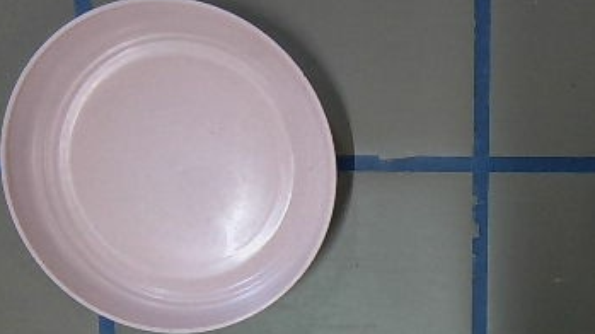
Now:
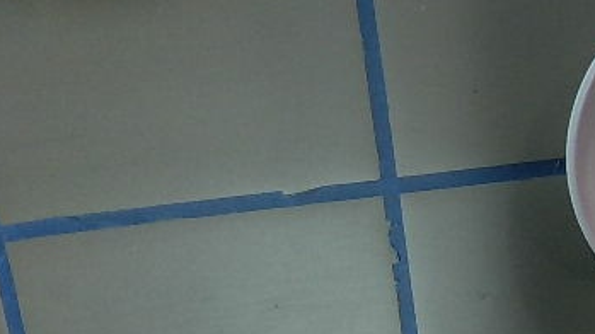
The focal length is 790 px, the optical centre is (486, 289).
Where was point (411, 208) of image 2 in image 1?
[498, 187]
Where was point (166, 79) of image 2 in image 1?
[285, 36]
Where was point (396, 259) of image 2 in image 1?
[477, 234]
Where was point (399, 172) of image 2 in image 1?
[492, 152]
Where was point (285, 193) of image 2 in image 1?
[381, 158]
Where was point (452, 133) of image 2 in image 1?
[546, 122]
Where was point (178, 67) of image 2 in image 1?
[298, 27]
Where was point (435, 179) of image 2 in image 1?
[524, 163]
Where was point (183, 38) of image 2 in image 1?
[307, 0]
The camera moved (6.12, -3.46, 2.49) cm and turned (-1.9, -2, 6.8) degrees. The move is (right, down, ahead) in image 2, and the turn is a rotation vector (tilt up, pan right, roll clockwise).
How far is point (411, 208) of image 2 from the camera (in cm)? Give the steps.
Same point in image 1: (498, 187)
Lens distortion: small
With the camera's turn undone = (498, 187) rotated by (1.9, 2, -6.8) degrees = (512, 158)
Disparity in x = 512 - 411 = 101 px
Pixels from centre = 512 - 486 = 26 px
Depth = (focal length · move right - pixels from centre · move ahead) / disparity = (790 · 6.12 - 26 · 2.49) / 101 = (4834.8 - 64.74) / 101 = 4770.06 / 101 = 47.2 cm
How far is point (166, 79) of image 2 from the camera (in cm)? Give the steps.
Same point in image 1: (285, 36)
Lens distortion: small
With the camera's turn undone = (285, 36) rotated by (1.9, 2, -6.8) degrees = (282, 33)
Disparity in x = 282 - 166 = 116 px
Pixels from centre = 282 - 486 = -204 px
Depth = (focal length · move right - pixels from centre · move ahead) / disparity = (790 · 6.12 - (-204) · 2.49) / 116 = (4834.8 - (-507.96)) / 116 = 5342.76 / 116 = 46.1 cm
